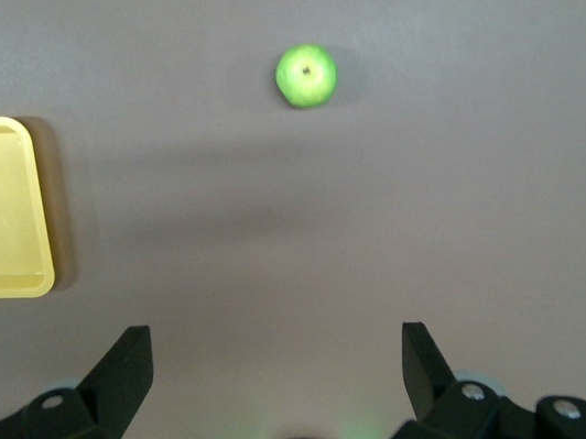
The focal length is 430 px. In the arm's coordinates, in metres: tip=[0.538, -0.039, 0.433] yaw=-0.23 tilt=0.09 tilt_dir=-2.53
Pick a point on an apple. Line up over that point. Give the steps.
Apple: at (305, 75)
Going straight down, the gripper lands at: (312, 162)
Offset right in the image ≈ -0.004 m
Offset up in the image ≈ 0.115 m
Image right, in the arm's axes = (cos(yaw), sin(yaw)) = (cos(-0.23), sin(-0.23)) = (0.974, -0.228)
Image up, in the arm's axes = (-sin(yaw), cos(yaw)) = (0.228, 0.974)
Move = offset right × image right + offset up × image up = -0.004 × (0.974, -0.228) + 0.115 × (0.228, 0.974) = (0.022, 0.113) m
Goal = tip + move = (0.538, -0.039) + (0.022, 0.113) = (0.560, 0.074) m
Distance to move = √(0.022² + 0.113²) = 0.115 m
Lined up before the move (within 0.02 m)? 0.115 ≥ 0.02, so no
